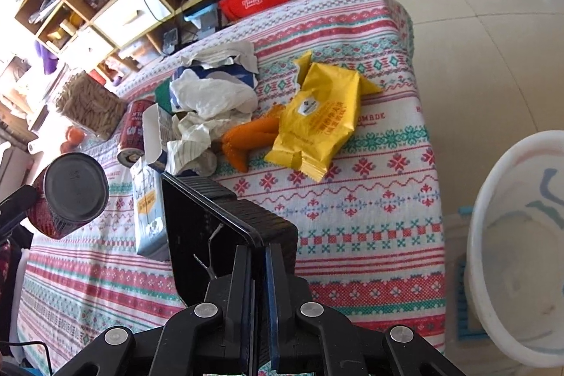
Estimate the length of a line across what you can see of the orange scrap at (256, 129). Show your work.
True size ≈ 7.4 cm
Edges: (227, 161), (281, 104)
Apparent size = √((281 - 227)² + (161 - 104)²) = 79 px
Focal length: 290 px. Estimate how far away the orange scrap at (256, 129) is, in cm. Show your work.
Distance = focal length × true size / apparent size = 290 × 7.4 / 79 = 27.2 cm
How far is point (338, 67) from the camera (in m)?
0.250
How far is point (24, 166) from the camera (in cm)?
183.9
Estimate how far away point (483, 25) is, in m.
0.521
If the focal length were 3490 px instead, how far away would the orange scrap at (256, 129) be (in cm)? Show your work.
Distance = focal length × true size / apparent size = 3490 × 7.4 / 79 = 326.9 cm
